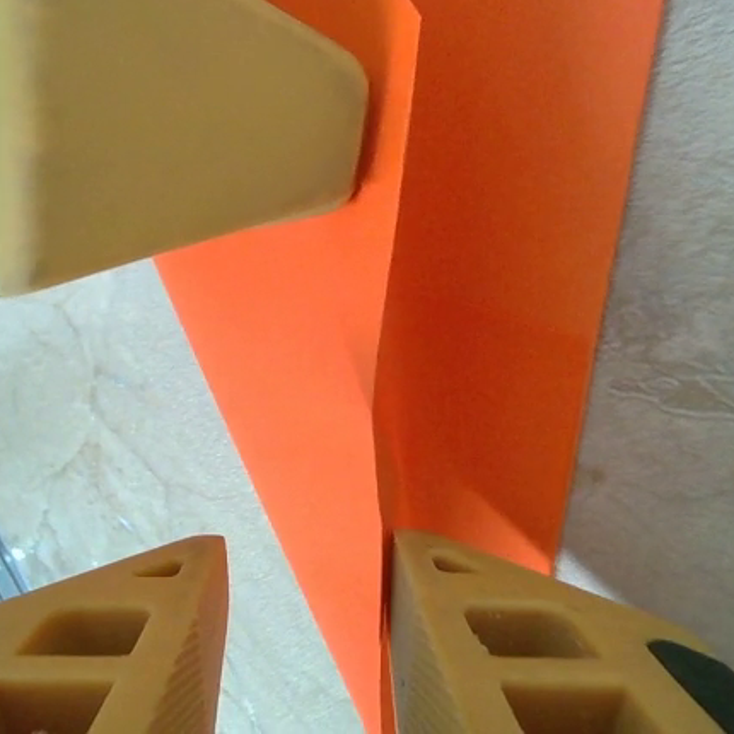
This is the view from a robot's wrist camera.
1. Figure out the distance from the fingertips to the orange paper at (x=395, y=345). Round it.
0.04 m
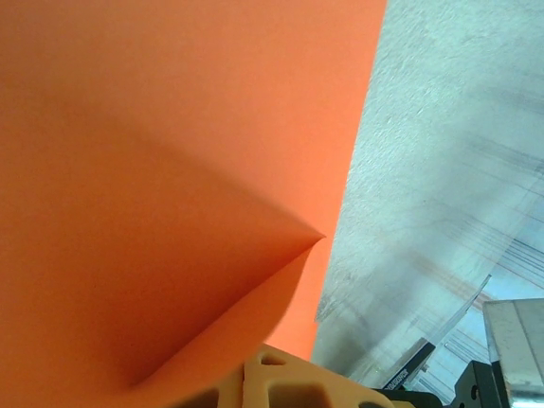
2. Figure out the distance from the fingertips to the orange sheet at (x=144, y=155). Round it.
0.06 m
